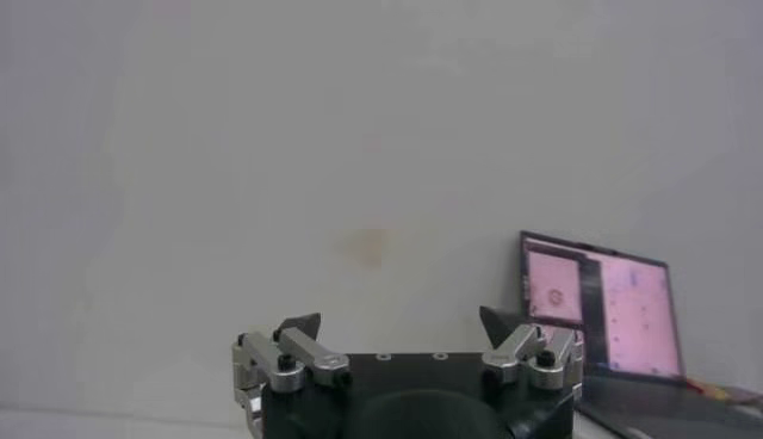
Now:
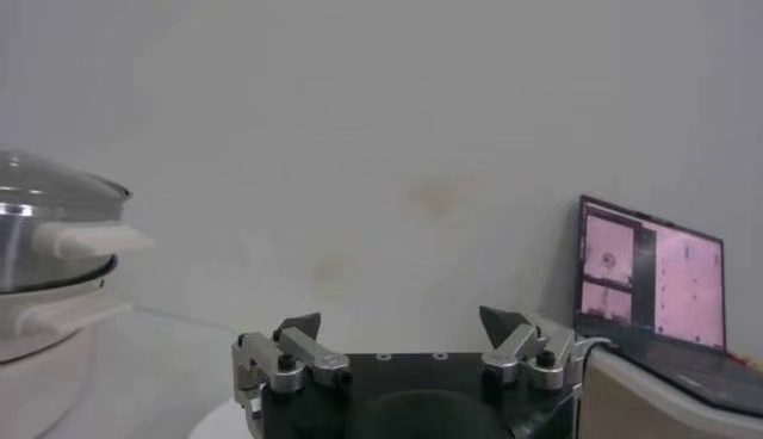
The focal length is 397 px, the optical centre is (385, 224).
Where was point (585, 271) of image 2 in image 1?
[532, 311]
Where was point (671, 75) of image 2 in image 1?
[595, 105]
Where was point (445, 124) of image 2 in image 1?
[371, 170]
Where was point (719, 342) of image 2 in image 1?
[676, 371]
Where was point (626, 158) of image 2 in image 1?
[561, 189]
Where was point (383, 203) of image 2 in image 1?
[310, 258]
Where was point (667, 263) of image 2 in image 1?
[614, 293]
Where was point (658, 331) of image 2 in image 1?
[613, 367]
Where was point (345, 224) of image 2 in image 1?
[270, 285]
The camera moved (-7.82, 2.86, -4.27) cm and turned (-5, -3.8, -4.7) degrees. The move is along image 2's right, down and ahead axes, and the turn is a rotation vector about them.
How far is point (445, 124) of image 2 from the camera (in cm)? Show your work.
Match in image 1: (371, 170)
Lens distortion: small
With the camera's turn undone = (371, 170) rotated by (5, 3.8, 4.7) degrees = (403, 134)
Parallax in x = 403 - 445 = -42 px
Pixels from centre = 403 - 385 = 18 px
Depth = (focal length * move right - pixels from centre * move ahead) / parallax = (397 * (-7.82) - 18 * (-4.27)) / (-42) = (-3104.54 - (-76.86)) / (-42) = -3027.68 / (-42) = 72.1 cm
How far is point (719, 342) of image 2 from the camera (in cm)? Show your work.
Match in image 1: (676, 371)
Lens distortion: small
With the camera's turn undone = (676, 371) rotated by (5, 3.8, 4.7) degrees = (696, 364)
Parallax in x = 696 - 719 = -23 px
Pixels from centre = 696 - 385 = 311 px
Depth = (focal length * move right - pixels from centre * move ahead) / parallax = (397 * (-7.82) - 311 * (-4.27)) / (-23) = (-3104.54 - (-1327.97)) / (-23) = -1776.57 / (-23) = 77.2 cm
